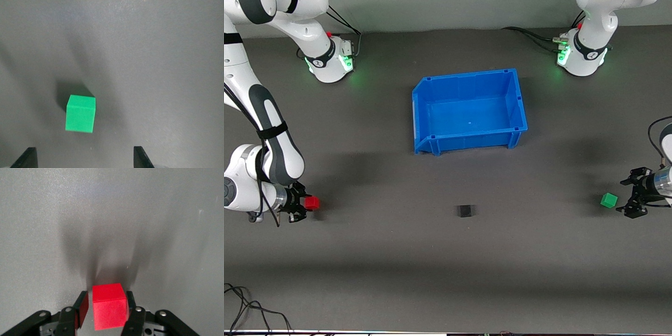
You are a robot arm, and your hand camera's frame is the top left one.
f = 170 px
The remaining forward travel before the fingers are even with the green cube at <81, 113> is 0.04 meters.
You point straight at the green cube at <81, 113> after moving 0.01 meters to the left and 0.04 meters up.
